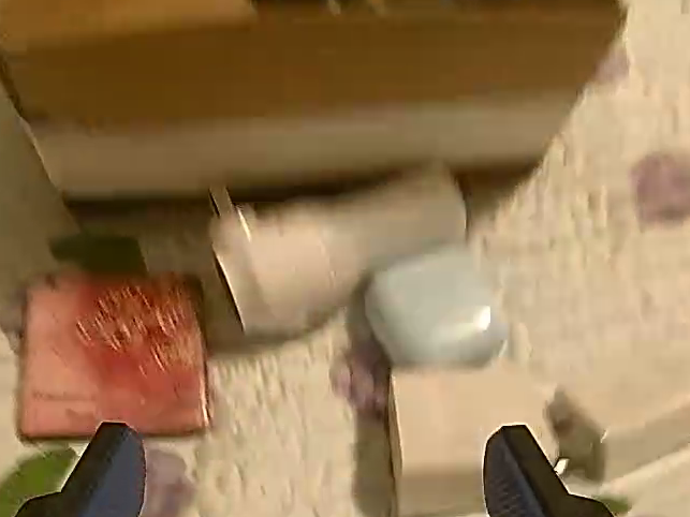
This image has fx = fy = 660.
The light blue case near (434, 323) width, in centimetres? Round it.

~5 centimetres

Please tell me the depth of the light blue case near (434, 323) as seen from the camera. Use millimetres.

~239 millimetres

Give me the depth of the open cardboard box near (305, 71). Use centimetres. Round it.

~21 centimetres

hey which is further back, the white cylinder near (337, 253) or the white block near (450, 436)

the white cylinder

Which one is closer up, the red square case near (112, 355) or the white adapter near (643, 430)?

the white adapter

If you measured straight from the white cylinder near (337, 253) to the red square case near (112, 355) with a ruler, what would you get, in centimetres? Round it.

~9 centimetres

